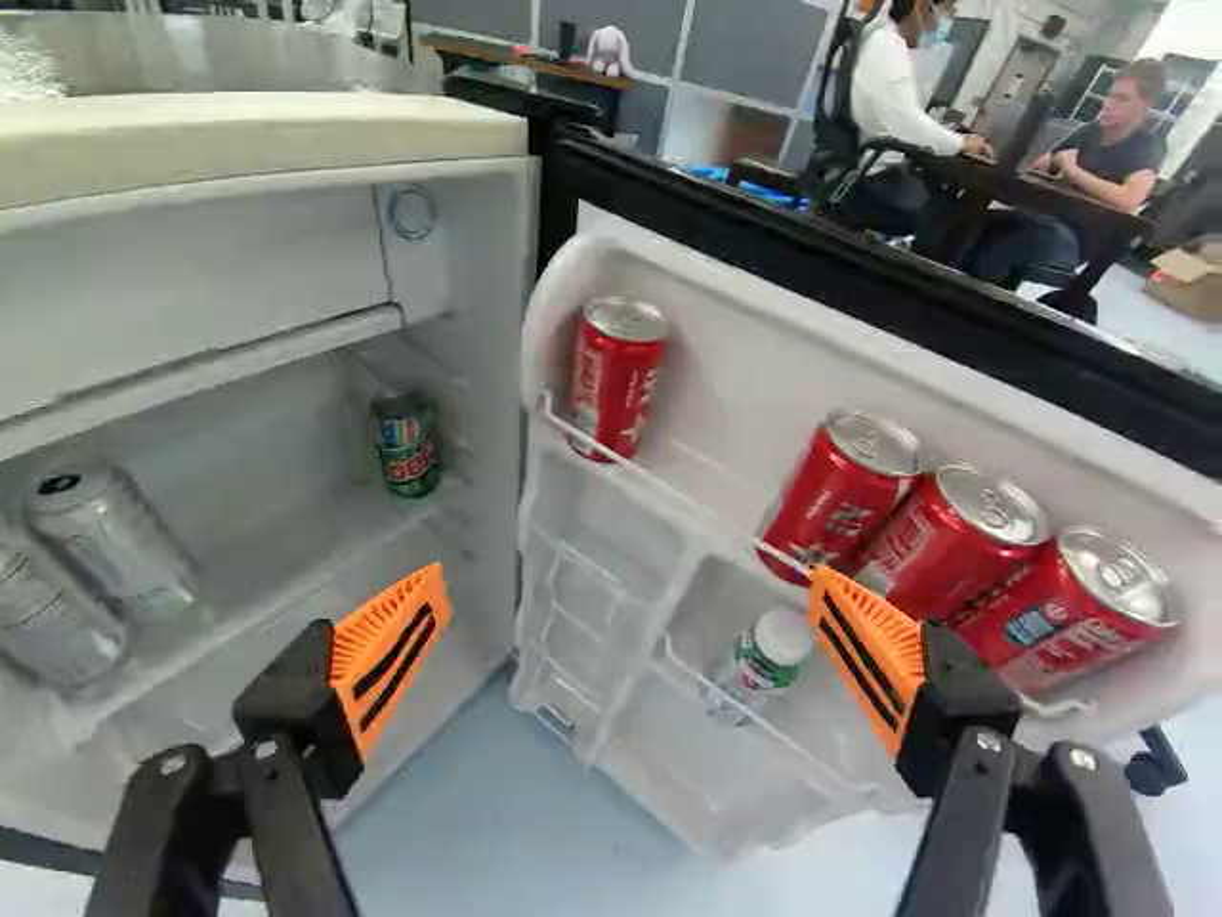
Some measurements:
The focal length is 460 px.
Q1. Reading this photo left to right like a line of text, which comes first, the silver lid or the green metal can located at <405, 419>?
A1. the green metal can

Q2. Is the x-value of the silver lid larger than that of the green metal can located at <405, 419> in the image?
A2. yes

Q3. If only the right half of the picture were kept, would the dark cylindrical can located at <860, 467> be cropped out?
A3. no

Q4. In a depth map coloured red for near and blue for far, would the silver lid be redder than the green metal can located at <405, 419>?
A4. yes

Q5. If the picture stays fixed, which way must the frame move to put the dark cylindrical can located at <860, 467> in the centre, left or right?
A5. right

